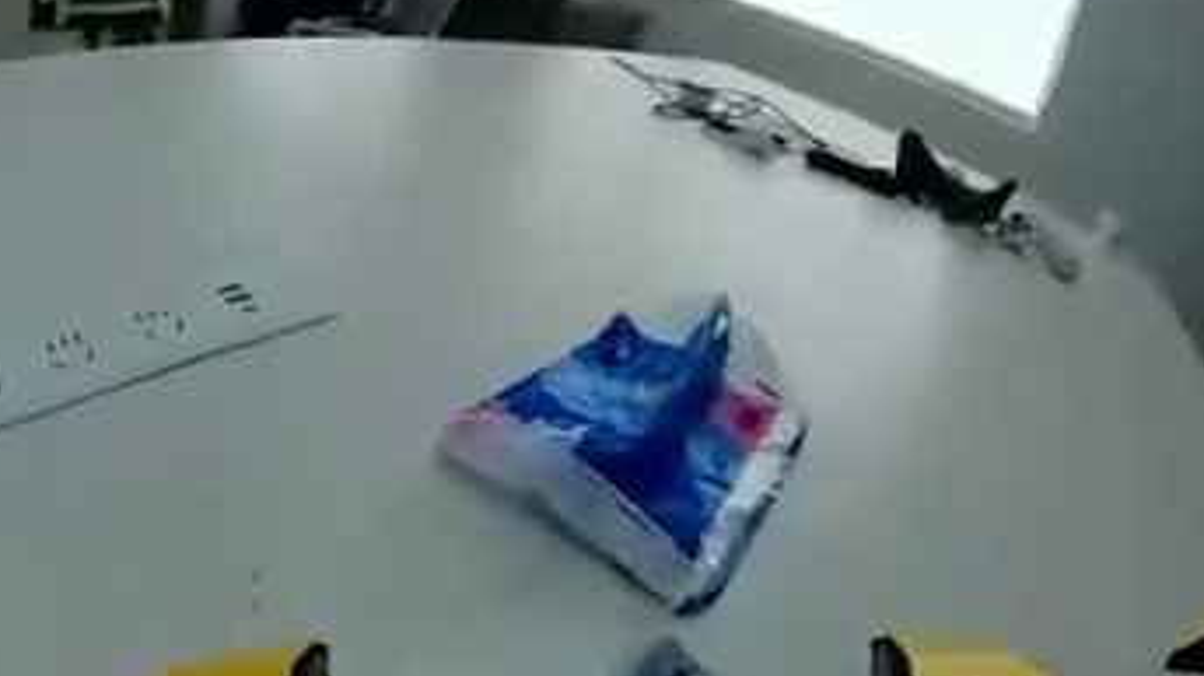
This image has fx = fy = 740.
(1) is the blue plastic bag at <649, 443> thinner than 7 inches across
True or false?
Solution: True
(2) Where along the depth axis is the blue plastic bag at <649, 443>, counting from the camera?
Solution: 10.1 inches
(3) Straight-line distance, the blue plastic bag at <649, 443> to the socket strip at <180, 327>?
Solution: 7.7 inches
